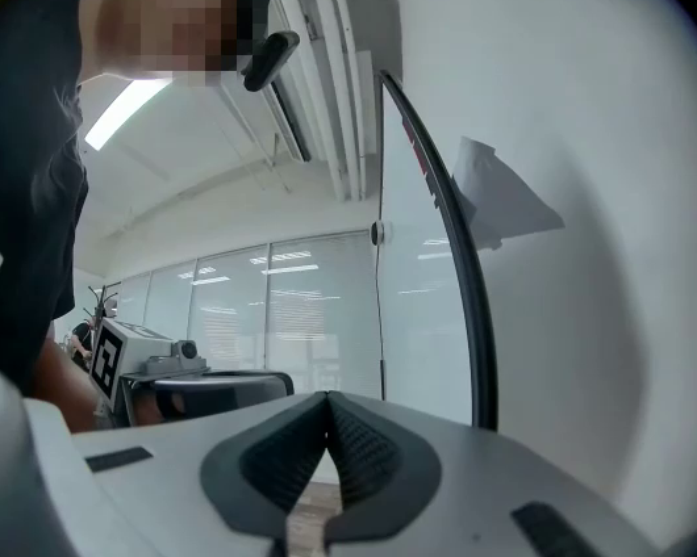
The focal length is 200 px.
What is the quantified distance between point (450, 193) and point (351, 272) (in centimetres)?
143.8

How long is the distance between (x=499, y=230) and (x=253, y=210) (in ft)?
6.93

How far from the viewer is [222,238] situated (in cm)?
178.5

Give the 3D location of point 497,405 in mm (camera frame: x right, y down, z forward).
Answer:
(109, 86, 109)

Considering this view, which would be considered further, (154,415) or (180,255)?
(180,255)

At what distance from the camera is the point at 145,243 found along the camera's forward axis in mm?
1923

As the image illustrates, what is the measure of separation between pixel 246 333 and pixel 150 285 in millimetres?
1640

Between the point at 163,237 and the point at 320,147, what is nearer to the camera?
the point at 320,147

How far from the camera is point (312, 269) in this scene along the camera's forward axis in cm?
164.3

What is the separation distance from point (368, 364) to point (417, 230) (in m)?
1.33

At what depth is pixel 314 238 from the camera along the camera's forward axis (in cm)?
171.6

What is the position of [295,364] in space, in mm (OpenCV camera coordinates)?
(-416, 685, 1449)

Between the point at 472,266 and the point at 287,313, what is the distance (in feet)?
5.13

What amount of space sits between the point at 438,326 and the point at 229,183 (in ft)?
8.46

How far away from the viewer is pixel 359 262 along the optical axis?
1628 millimetres

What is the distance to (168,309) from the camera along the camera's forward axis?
1.67 metres

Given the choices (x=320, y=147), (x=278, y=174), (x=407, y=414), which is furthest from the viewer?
(x=278, y=174)

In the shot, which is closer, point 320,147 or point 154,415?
point 154,415

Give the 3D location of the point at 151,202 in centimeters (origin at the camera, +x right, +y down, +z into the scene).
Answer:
(-261.2, -110.3, 187.7)

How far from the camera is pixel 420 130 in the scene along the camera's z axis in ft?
0.68

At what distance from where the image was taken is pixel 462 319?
161 millimetres

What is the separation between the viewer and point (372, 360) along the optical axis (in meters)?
1.41

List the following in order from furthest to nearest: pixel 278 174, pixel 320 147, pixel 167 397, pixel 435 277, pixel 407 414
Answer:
1. pixel 278 174
2. pixel 320 147
3. pixel 435 277
4. pixel 167 397
5. pixel 407 414
